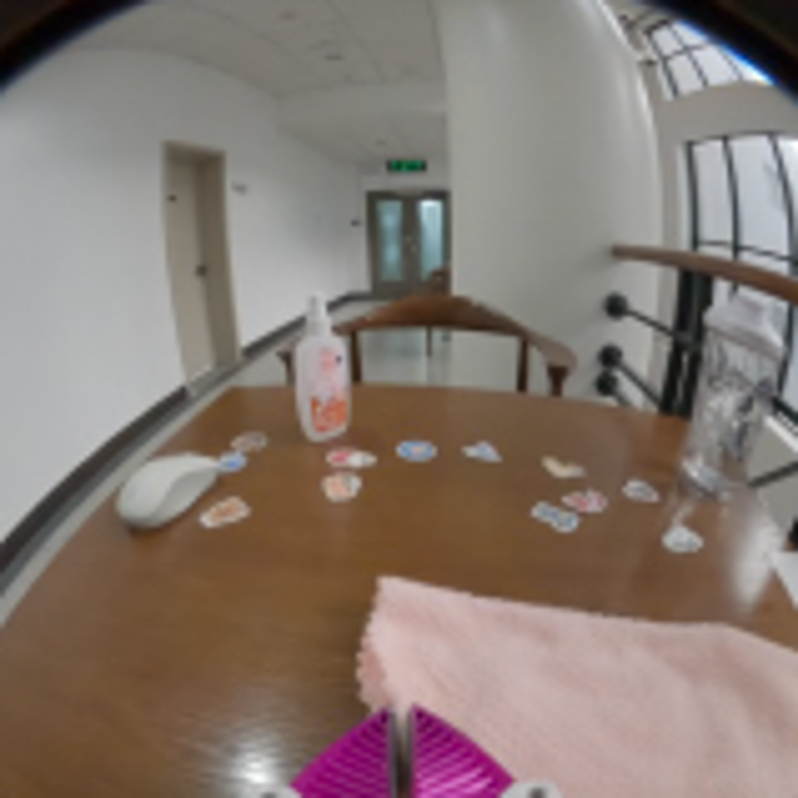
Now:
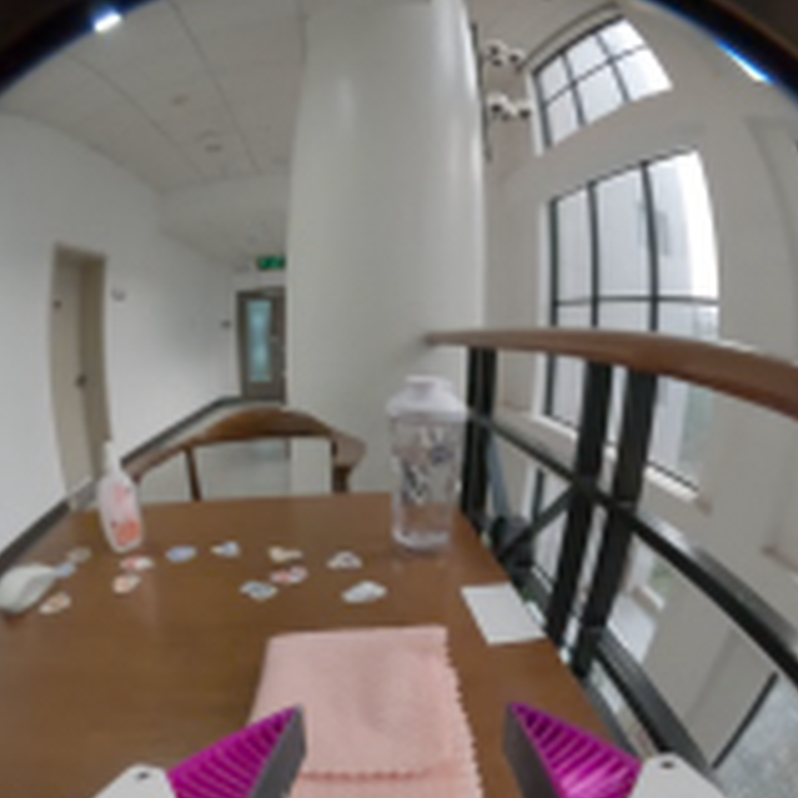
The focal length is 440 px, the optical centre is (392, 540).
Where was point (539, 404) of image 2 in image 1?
hidden
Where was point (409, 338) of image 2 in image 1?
[594, 247]
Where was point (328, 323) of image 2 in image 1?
[505, 218]
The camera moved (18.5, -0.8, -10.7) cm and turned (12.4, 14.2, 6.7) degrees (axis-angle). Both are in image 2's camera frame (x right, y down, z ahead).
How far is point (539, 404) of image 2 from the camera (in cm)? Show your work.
In image 1: hidden, so can't triangulate
Depth by eye ≈ 543.0 cm
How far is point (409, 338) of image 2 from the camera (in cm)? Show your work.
In image 1: (594, 247)
Lens distortion: too large to triangulate
Depth by eye ≈ 142.7 cm
